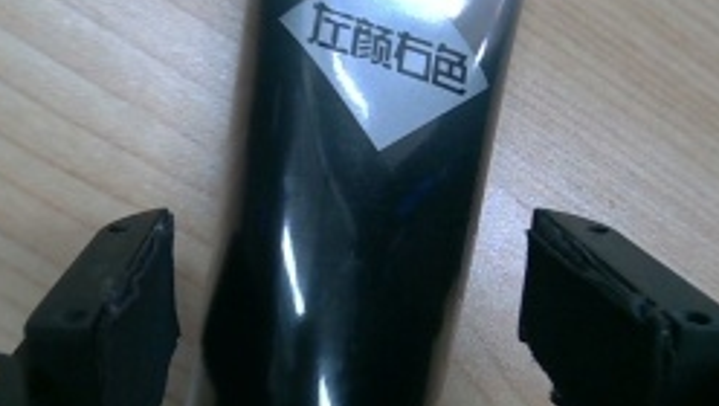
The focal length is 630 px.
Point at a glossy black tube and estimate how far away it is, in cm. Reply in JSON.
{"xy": [363, 218], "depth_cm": 8.4}
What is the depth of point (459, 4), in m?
0.10
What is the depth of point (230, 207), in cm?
8.8
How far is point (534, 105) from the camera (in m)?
0.13
